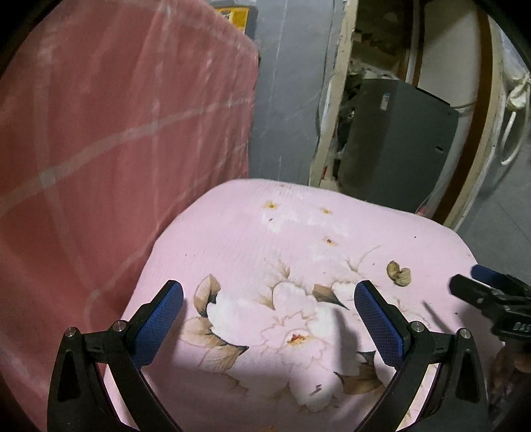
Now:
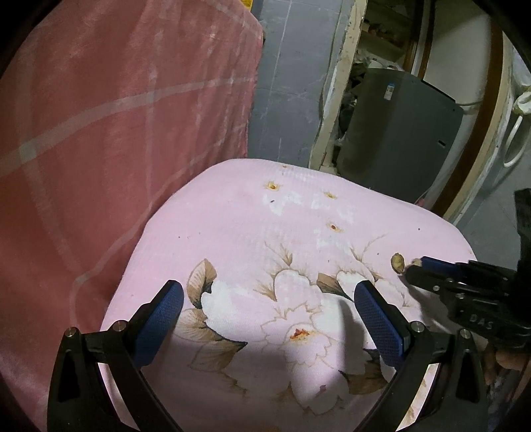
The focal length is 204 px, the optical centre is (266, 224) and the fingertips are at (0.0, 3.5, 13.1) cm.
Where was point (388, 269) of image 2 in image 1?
[384, 277]
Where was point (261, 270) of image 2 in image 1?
[260, 282]
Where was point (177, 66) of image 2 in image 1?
[177, 95]
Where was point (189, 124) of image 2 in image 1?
[191, 148]
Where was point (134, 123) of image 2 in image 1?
[140, 151]
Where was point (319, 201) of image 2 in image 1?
[315, 217]
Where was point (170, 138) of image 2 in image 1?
[174, 163]
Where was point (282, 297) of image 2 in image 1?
[280, 307]
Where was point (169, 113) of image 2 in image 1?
[172, 139]
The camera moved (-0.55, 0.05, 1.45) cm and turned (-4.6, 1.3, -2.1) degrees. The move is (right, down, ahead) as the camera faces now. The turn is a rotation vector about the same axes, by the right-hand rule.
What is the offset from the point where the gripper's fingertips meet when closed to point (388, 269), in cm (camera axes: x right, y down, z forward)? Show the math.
Match in image 1: (384, 277)
Lens distortion: too large to triangulate
Depth ≈ 16.7 cm
Right of the camera ≈ 11.7 cm
Down from the camera ≈ 4.4 cm
Offset = (right, down, depth) - fingertips = (11.7, 4.4, 16.7) - (0.0, 3.5, 13.1) = (11.7, 0.9, 3.6) cm
Would closing now pinch that exact spot? no
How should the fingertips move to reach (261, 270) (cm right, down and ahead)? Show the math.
Match in image 1: (260, 282)
Lens distortion: small
With the camera's turn undone = (260, 282) rotated by (4.6, -1.3, 2.1) degrees = (254, 264)
Disparity in x = 254 - 261 = -7 px, too small to triangulate
Depth ≈ 13.2 cm
Right of the camera = (x - centre x) * depth / focal length = (261 - 266) * 13.2 / 204 = -0.3 cm
Down from the camera = (y - centre y) * depth / focal length = (270 - 224) * 13.2 / 204 = 3.0 cm
Offset = (right, down, depth) - fingertips = (-0.3, 3.0, 13.2) - (0.0, 3.5, 13.1) = (-0.3, -0.5, 0.1) cm
Would closing now pinch that exact spot? yes
